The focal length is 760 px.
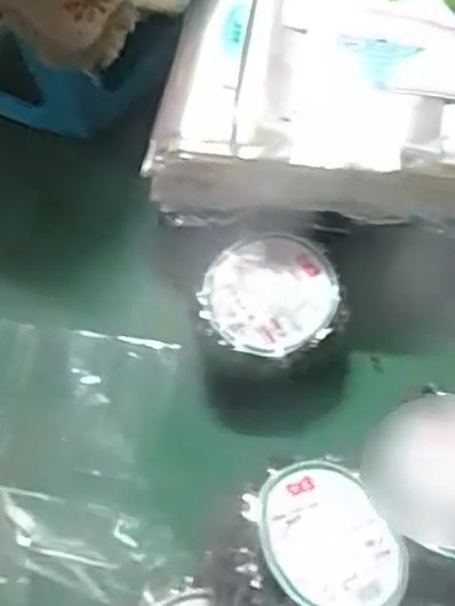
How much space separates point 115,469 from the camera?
913mm

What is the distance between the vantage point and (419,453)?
2.551 ft

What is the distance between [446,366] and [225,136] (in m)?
0.38

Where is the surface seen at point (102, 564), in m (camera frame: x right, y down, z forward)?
(-0.127, 0.271, 0.834)

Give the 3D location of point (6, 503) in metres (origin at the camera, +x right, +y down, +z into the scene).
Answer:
(-0.224, 0.204, 0.827)

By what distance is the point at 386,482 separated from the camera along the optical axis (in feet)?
2.58

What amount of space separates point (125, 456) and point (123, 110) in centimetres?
46.5

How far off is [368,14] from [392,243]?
11.63 inches

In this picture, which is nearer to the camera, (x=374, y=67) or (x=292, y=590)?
(x=292, y=590)

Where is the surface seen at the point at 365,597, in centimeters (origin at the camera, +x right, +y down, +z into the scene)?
(12.2, 25.8, 68.5)

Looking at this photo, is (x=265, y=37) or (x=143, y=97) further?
(x=143, y=97)

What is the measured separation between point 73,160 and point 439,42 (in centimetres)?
53.9

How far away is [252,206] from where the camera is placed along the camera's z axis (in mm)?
960

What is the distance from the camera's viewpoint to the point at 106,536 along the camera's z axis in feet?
2.77

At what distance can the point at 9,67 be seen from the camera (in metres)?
1.11

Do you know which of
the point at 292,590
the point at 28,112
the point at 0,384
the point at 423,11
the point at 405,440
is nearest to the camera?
the point at 292,590

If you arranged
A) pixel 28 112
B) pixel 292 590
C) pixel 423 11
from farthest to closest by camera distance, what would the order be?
pixel 28 112 > pixel 423 11 > pixel 292 590

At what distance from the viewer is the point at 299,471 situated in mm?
748

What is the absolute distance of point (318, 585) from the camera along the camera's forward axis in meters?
0.68

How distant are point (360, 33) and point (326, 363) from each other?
1.281ft

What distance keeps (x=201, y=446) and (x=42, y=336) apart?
247 mm

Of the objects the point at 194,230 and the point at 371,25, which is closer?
the point at 371,25

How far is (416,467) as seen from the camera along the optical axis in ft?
2.55
